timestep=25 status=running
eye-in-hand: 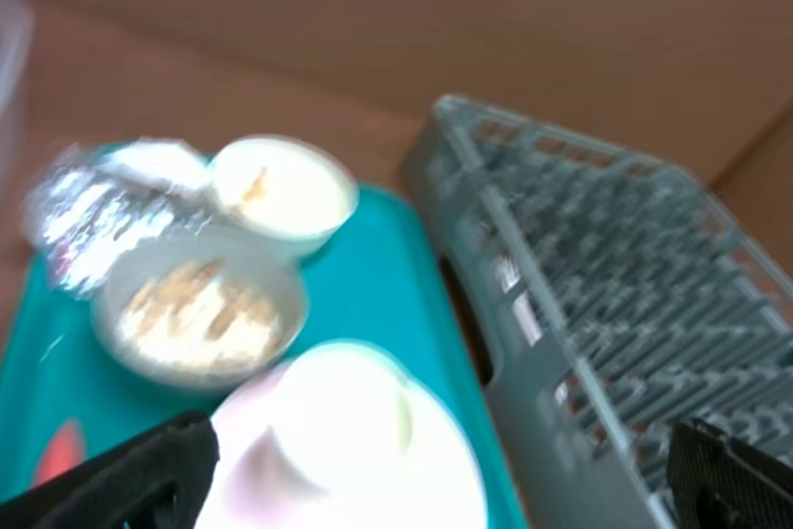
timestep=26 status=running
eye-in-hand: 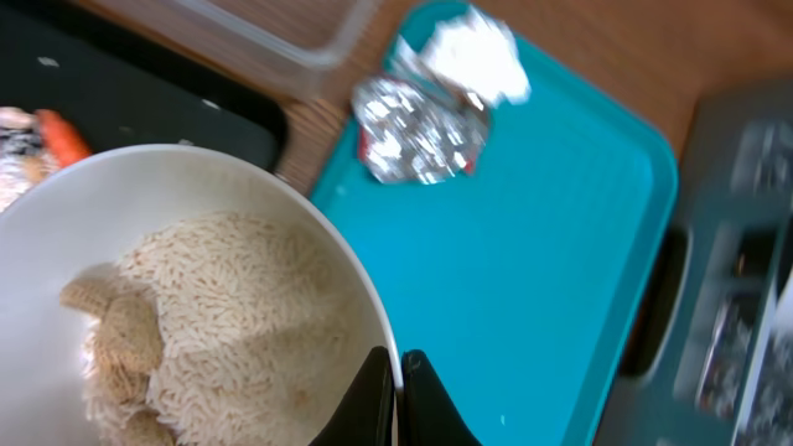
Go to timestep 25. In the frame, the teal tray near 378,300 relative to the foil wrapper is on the right.
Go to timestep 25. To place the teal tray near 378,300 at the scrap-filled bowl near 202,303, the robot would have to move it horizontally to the left in the image.
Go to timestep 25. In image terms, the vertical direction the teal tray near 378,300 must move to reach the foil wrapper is up.
